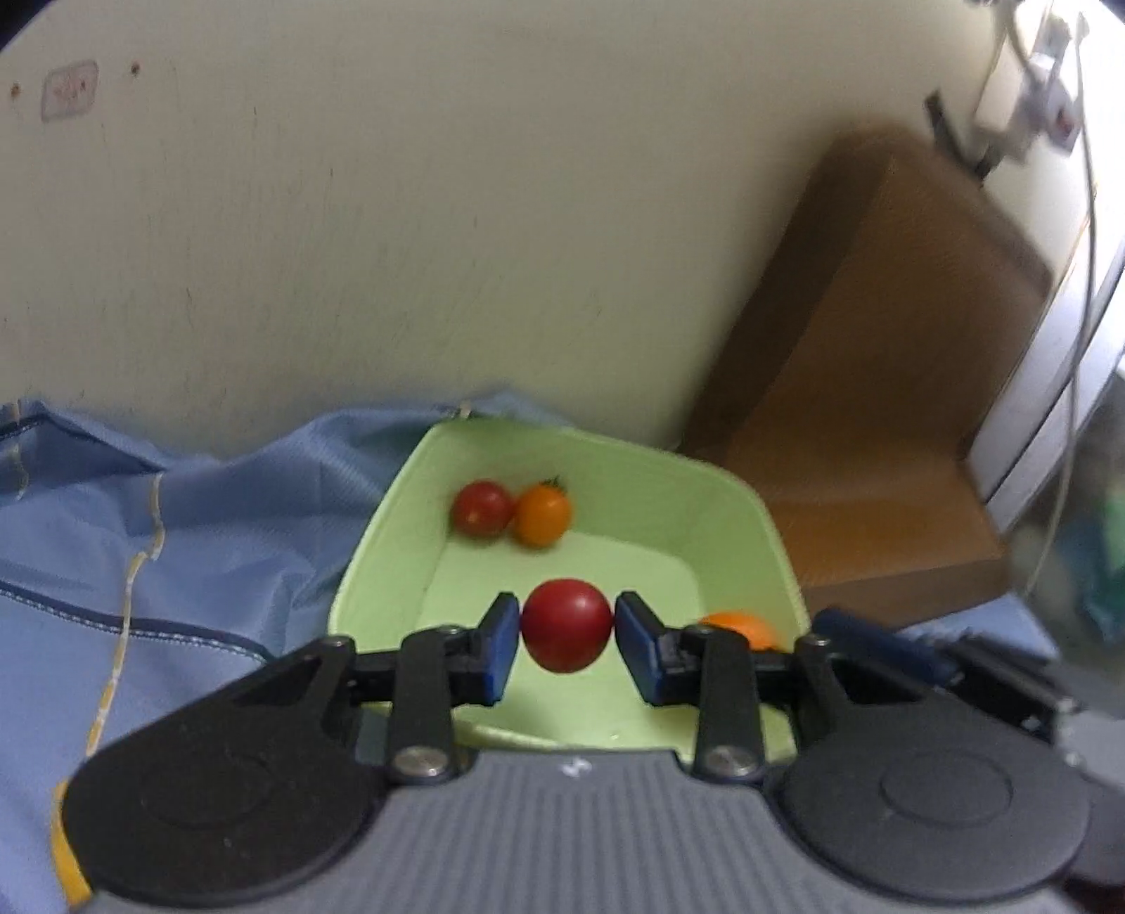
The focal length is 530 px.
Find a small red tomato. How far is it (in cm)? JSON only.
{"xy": [482, 508], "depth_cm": 24.5}
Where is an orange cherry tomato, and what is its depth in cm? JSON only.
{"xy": [542, 515], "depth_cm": 24.9}
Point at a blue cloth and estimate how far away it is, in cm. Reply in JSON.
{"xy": [211, 549], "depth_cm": 19.6}
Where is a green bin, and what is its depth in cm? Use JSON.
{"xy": [739, 507], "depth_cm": 26.0}
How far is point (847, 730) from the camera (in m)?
0.062
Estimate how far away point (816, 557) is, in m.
0.298
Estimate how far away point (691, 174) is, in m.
0.209
